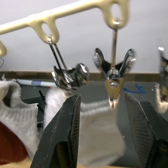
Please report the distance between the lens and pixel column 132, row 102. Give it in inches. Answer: The camera is 3.4 inches from pixel column 132, row 102.
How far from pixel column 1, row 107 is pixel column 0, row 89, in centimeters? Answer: Looks like 2.3 centimeters.
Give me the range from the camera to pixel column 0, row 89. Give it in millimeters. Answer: Its depth is about 154 millimeters.
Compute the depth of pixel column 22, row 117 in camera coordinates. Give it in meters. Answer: The depth is 0.175 meters.
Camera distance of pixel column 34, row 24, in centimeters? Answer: Approximately 13.4 centimeters.
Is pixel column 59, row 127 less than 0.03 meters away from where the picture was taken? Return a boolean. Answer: False
